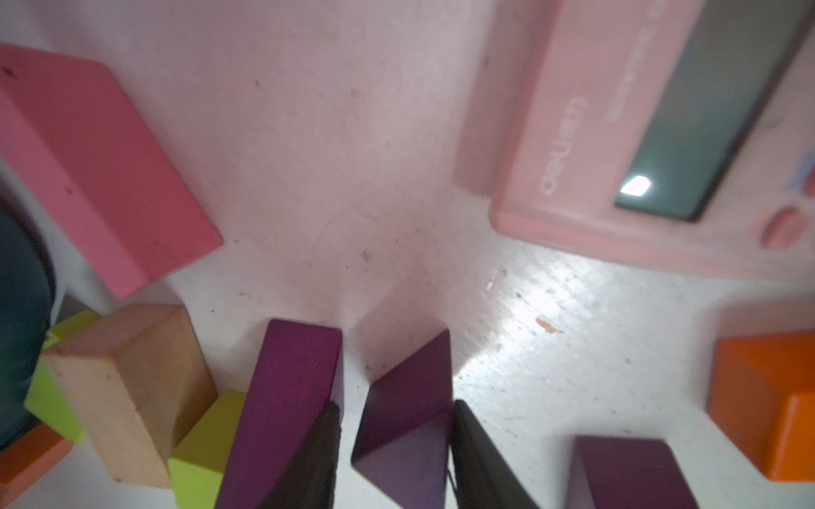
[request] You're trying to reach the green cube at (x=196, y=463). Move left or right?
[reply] I'm going with left.
